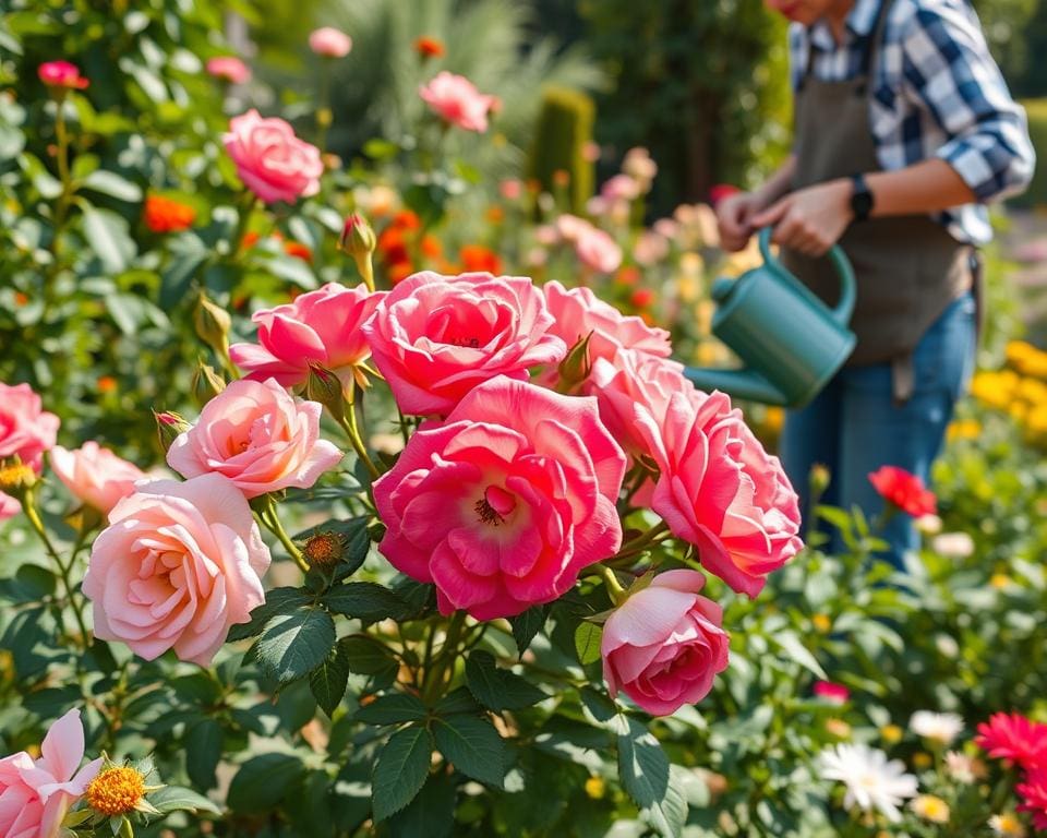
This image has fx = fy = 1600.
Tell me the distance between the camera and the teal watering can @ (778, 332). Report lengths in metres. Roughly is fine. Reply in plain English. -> The depth of the teal watering can @ (778, 332) is 2.3 metres.
